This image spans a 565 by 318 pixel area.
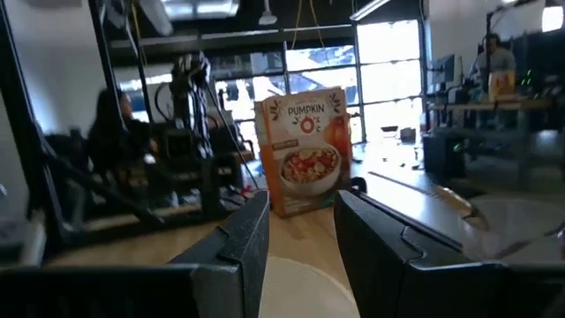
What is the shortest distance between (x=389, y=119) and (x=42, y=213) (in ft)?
16.574

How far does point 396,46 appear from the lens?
4.816m

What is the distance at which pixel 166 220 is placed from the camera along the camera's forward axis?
757 mm

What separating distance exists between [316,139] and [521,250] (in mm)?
536

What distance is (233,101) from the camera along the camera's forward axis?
4634 mm

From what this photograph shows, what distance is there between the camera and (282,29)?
464.1 centimetres

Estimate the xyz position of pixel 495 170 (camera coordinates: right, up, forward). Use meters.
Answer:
(2.428, -0.125, 3.198)

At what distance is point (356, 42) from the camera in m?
4.802

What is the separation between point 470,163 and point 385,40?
2527 millimetres

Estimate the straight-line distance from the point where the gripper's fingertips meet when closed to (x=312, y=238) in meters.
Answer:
0.489

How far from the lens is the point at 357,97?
494.8 centimetres

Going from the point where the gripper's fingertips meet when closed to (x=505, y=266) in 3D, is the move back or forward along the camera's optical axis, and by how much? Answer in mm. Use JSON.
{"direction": "back", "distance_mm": 72}

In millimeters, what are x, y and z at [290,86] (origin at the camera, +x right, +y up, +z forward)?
(218, 1215, 4803)

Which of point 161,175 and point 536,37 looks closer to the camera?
point 161,175

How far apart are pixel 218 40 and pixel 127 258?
4424 millimetres

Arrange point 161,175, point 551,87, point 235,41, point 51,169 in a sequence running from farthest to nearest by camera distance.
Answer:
point 235,41
point 551,87
point 51,169
point 161,175

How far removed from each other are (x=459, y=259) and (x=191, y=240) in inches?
26.22

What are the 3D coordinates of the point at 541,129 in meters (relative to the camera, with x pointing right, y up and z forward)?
(2.511, 0.288, 2.731)

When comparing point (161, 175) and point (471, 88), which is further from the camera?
point (471, 88)

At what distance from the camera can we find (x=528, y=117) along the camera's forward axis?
2642mm

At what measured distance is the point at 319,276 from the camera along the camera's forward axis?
44.3cm

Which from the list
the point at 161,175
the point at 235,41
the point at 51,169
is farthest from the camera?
the point at 235,41

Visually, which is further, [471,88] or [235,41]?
[235,41]

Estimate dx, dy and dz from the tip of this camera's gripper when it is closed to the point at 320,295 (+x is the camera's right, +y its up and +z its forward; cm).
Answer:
(4.9, -16.9, 29.0)

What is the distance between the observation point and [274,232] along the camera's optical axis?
0.624 m

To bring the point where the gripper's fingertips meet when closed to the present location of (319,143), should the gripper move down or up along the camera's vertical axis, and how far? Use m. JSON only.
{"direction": "up", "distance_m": 0.060}

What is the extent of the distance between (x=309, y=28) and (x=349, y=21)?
2.199 feet
